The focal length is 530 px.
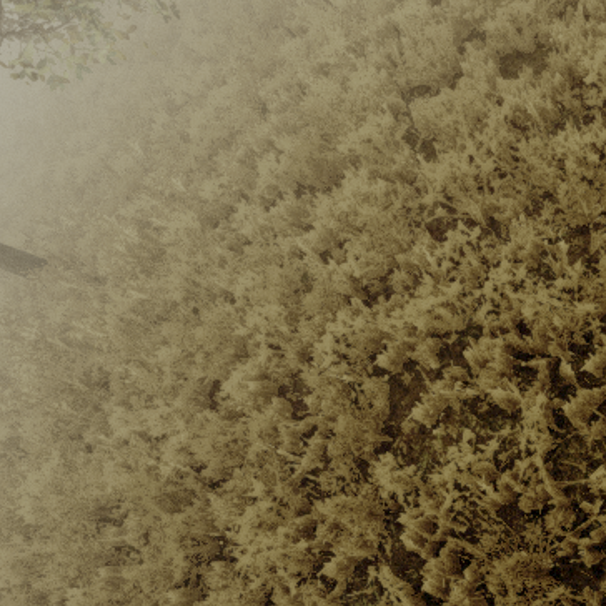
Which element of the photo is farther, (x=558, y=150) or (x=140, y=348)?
(x=140, y=348)

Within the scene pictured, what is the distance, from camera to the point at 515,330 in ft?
12.9

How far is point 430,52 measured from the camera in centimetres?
570

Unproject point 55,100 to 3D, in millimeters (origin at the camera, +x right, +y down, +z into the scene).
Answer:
(-6305, -5284, 15294)

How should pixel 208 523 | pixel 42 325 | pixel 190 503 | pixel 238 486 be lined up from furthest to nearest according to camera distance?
pixel 42 325 > pixel 190 503 > pixel 208 523 > pixel 238 486

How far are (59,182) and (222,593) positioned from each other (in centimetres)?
936

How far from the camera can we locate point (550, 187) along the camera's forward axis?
4.04 meters

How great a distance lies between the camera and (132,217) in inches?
375

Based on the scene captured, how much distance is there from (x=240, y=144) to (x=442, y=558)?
6711 mm

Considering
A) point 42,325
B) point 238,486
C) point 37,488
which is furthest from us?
point 42,325

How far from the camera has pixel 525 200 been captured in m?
4.41

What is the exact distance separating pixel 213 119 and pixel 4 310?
492 cm

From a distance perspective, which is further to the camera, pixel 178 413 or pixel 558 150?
pixel 178 413

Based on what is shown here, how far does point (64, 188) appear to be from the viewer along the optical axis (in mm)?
11512

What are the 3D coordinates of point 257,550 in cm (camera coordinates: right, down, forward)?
(-34, 202, 441)

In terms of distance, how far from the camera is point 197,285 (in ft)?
24.0

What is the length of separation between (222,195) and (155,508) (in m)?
4.19

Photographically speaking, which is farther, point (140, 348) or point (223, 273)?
point (140, 348)

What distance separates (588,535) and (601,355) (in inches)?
46.3

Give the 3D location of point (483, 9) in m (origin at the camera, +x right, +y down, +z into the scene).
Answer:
(1.88, -3.03, 5.34)

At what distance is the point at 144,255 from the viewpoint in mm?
7531

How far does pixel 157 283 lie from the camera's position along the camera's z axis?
747cm

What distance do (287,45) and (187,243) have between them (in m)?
3.19
